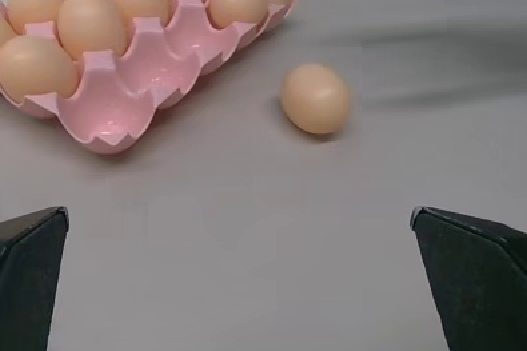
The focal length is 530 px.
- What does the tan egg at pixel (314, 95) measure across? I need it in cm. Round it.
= 4
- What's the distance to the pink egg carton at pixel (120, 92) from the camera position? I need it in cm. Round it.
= 29
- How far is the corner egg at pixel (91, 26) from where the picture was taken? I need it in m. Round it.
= 0.29
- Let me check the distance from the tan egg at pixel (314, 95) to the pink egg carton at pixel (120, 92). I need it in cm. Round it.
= 11
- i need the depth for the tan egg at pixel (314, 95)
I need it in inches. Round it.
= 12
